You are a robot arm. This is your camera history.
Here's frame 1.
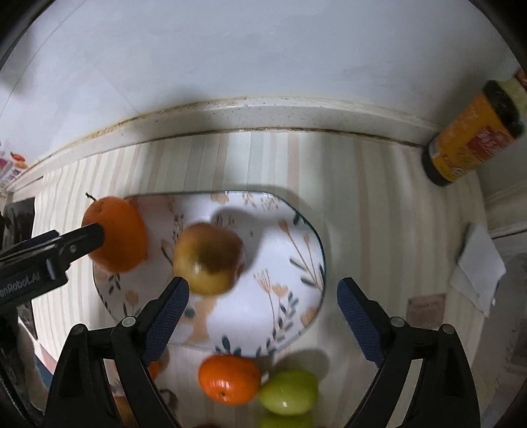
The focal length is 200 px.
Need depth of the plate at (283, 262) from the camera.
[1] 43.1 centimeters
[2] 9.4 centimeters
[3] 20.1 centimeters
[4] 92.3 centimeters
[3] 20.1 centimeters
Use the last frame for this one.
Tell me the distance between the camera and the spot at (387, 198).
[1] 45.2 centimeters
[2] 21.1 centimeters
[2] 21.1 centimeters
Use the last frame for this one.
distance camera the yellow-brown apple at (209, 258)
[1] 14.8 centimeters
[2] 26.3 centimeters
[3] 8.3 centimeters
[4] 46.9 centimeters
[1] 14.8 centimeters
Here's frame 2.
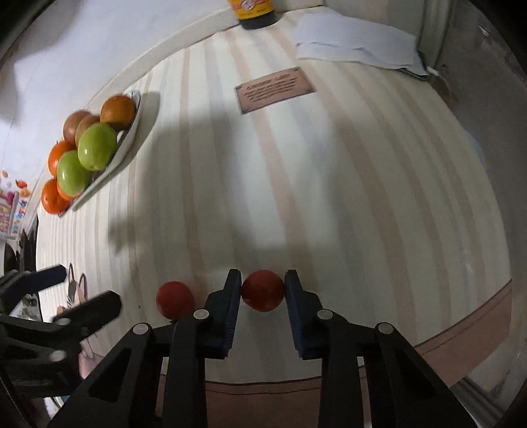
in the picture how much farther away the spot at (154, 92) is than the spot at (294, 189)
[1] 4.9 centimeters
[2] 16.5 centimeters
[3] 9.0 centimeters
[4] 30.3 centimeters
[3] 9.0 centimeters
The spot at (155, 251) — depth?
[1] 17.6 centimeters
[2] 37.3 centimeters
[1] 17.6 centimeters
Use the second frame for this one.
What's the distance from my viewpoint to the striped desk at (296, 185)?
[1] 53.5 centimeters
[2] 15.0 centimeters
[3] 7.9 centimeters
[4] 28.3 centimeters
[2] 15.0 centimeters
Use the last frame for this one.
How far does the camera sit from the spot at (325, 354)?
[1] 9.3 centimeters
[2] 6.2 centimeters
[2] 6.2 centimeters
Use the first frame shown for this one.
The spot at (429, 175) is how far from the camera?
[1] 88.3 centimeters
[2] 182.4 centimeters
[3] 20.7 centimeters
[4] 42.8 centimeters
[3] 20.7 centimeters
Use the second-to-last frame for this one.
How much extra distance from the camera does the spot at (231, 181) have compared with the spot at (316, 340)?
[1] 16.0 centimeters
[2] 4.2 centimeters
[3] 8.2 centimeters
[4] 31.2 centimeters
[2] 4.2 centimeters
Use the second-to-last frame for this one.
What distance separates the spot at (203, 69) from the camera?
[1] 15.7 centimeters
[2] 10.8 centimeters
[1] 15.7 centimeters
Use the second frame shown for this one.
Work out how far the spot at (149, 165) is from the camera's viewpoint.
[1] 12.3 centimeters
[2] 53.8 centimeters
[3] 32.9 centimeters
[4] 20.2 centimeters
[4] 20.2 centimeters
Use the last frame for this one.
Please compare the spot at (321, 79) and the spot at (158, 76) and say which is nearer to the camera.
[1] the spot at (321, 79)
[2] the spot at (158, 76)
[1] the spot at (321, 79)
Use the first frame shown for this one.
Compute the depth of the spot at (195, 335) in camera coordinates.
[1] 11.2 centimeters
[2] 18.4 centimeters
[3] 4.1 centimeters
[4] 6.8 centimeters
[2] 18.4 centimeters
